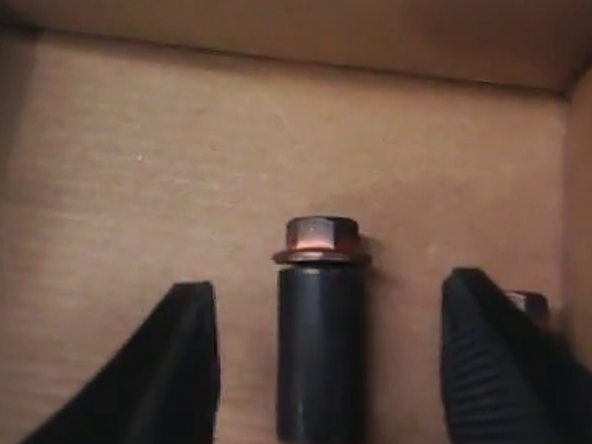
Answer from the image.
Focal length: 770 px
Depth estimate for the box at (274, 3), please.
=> 147mm
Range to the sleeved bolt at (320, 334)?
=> 148mm
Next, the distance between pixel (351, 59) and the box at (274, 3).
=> 26mm
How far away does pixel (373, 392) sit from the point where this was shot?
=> 159mm
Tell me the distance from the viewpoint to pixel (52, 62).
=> 175mm
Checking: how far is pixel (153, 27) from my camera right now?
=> 166mm
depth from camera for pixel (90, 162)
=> 172mm
